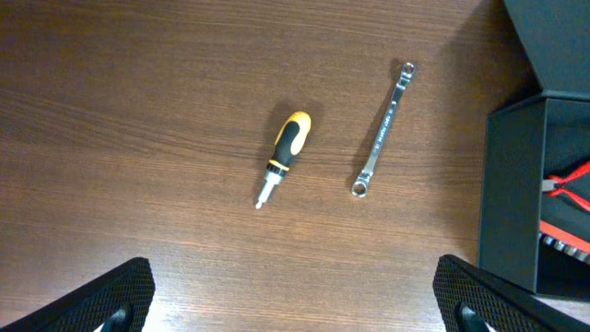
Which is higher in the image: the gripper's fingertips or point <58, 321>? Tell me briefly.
The gripper's fingertips are higher in the image.

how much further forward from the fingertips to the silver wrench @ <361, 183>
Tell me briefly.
Around 23.5 centimetres to go.

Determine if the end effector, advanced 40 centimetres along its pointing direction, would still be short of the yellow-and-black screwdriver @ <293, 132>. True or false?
False.

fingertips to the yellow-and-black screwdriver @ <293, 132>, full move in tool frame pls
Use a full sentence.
It's 0.2 centimetres left, 3.8 centimetres down and 23.8 centimetres forward in the gripper's frame.

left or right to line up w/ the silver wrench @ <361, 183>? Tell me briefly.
Hmm, right.

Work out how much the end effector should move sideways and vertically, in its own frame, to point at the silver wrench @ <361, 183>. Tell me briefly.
The gripper should go 7.7 centimetres right and 10.0 centimetres down.

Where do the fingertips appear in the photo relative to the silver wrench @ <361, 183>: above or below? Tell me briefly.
The fingertips appear below the silver wrench @ <361, 183> in the photo.

